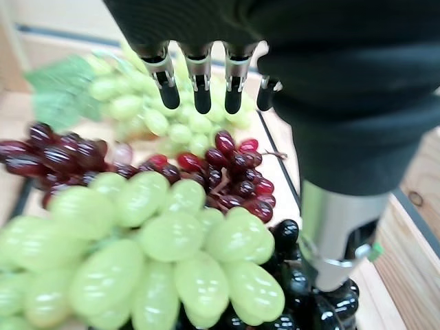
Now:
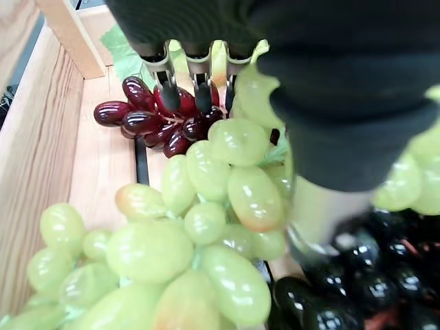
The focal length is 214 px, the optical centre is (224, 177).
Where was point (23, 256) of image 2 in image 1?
out of view
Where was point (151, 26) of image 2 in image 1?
on the gripper
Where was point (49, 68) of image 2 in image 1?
out of view
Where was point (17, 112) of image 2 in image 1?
out of view
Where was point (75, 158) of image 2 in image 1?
out of view
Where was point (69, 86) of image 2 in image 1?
out of view
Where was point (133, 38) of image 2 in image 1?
on the gripper
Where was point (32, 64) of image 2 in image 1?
out of view
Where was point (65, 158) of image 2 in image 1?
out of view
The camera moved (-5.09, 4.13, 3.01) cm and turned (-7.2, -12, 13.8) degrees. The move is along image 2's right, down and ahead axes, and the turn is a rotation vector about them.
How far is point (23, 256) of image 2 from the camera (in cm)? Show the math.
In image 1: out of view, so can't triangulate
Depth: about 12.1 cm
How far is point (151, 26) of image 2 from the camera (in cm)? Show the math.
In image 1: it moves with the camera, so can't triangulate
Depth: about 7.2 cm
